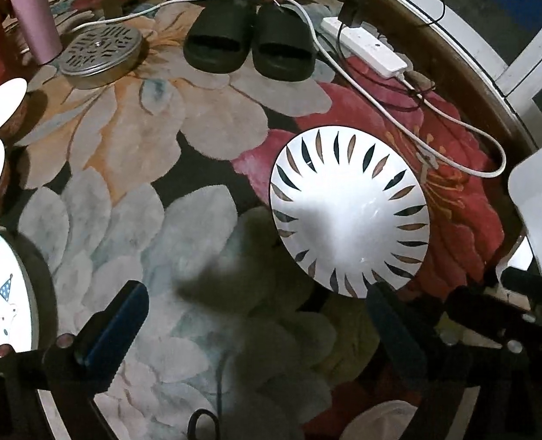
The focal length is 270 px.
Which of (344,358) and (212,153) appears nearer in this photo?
(344,358)

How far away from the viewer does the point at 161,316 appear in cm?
22.2

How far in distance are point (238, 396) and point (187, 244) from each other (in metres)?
0.156

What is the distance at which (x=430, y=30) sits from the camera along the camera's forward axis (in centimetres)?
42.0

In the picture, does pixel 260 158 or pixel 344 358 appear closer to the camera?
pixel 344 358

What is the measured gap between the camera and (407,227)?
0.969 feet

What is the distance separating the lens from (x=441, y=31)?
40.9 cm

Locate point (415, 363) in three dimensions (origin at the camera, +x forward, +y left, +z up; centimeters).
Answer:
(6.8, -4.7, -4.6)

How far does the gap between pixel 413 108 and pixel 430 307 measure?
1.113 ft

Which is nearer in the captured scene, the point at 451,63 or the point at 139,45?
the point at 139,45

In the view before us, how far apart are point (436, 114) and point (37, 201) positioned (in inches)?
25.81

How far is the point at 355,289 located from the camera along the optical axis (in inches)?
9.73

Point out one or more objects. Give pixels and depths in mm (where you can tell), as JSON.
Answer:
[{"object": "pink tumbler", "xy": [31, 8]}, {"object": "white power strip", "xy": [368, 47], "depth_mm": 406}, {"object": "round metal lid", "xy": [101, 53], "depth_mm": 270}]

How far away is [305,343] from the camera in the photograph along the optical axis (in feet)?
0.787

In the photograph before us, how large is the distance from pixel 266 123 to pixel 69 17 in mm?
558

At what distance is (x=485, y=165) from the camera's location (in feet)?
1.363

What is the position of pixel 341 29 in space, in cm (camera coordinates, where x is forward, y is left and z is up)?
(40.7, -14.0, 36.6)

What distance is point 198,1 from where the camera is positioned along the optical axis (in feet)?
1.341
